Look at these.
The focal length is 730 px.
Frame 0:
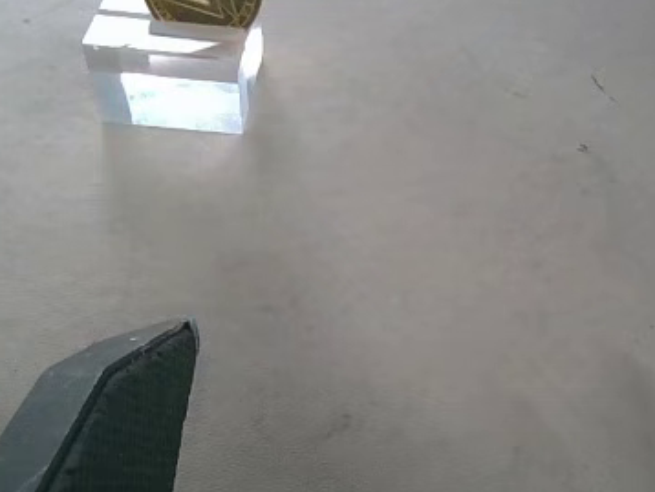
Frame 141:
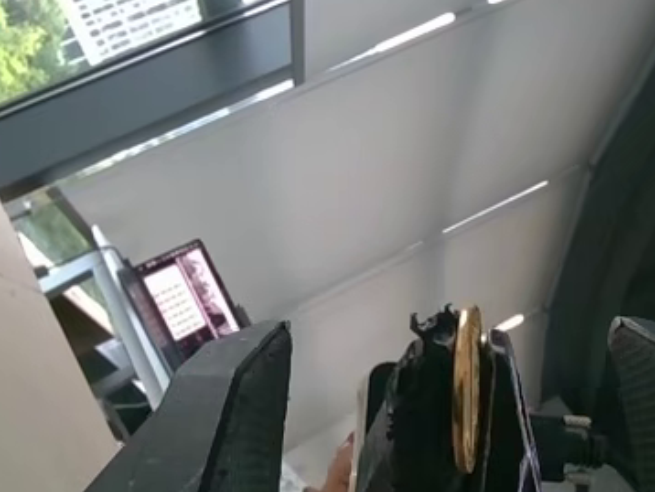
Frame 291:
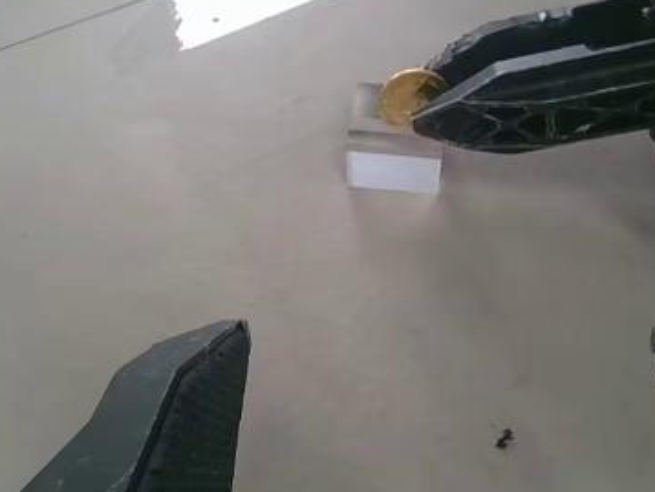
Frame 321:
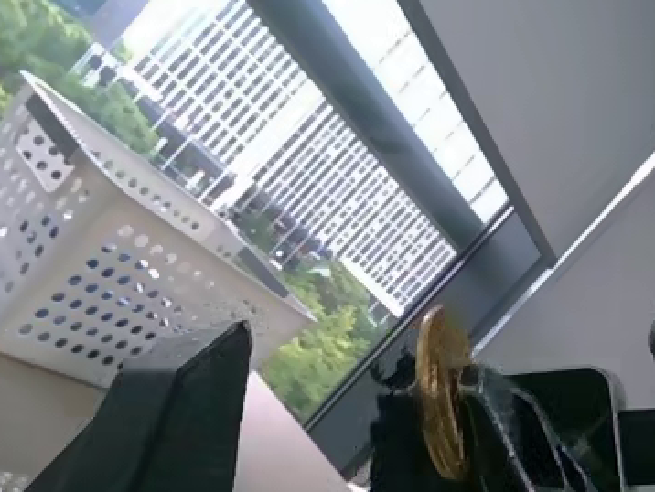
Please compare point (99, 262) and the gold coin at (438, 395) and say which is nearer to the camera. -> The gold coin at (438, 395).
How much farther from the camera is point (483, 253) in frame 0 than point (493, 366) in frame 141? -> 28 millimeters.
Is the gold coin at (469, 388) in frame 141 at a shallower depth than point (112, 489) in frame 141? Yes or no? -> No.
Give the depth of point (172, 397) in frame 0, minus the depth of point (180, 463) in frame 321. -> 21 millimeters.
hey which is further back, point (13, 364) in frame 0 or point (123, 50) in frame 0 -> Point (123, 50) in frame 0.
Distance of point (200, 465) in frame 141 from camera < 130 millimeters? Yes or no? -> Yes.
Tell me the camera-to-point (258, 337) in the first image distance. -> 126 millimeters.
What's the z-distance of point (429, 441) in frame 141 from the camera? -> 114 millimeters.
